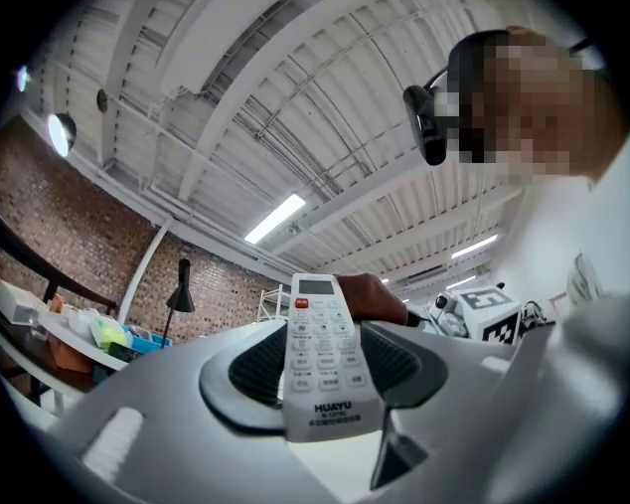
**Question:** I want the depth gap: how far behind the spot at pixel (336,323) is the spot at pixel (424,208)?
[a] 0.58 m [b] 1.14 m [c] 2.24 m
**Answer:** c

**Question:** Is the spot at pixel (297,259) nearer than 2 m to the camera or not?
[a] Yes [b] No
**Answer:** b

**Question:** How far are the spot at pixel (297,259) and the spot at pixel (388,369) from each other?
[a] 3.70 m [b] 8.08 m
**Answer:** a

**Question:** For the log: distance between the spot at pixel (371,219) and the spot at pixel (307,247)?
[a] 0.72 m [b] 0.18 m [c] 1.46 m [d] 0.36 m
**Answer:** c

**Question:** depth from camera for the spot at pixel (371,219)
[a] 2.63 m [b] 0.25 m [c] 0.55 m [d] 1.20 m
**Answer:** a

